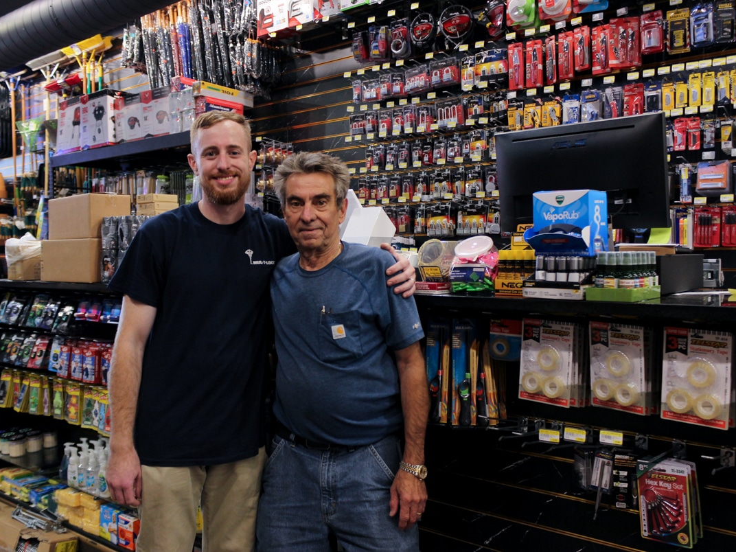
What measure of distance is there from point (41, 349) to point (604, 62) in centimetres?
390

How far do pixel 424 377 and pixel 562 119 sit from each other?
108 inches

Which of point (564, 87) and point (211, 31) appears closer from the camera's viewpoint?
point (564, 87)

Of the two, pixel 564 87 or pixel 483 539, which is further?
pixel 564 87

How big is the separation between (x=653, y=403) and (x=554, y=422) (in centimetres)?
30

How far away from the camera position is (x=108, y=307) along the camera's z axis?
11.0ft

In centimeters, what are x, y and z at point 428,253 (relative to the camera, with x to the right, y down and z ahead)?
(23, -8, 228)

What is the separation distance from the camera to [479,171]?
4.25 metres

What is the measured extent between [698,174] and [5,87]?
26.9ft

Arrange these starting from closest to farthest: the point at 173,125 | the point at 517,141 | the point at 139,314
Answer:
the point at 139,314
the point at 517,141
the point at 173,125

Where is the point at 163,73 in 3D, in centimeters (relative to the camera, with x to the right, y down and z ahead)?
(-190, -188, 565)

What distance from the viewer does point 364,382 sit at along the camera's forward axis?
5.89 feet

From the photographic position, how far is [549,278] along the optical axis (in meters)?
1.75

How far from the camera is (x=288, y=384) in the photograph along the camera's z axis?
182cm

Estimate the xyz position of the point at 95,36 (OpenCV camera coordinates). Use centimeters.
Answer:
(-298, -262, 663)

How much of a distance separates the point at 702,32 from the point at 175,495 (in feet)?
11.8

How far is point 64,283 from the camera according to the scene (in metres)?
3.38

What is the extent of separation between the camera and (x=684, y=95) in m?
3.61

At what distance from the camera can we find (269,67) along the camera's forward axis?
522 cm

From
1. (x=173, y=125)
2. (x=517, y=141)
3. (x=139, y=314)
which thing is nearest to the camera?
(x=139, y=314)

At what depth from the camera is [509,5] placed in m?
3.98

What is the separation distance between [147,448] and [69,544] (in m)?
1.94

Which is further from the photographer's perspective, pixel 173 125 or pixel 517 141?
pixel 173 125
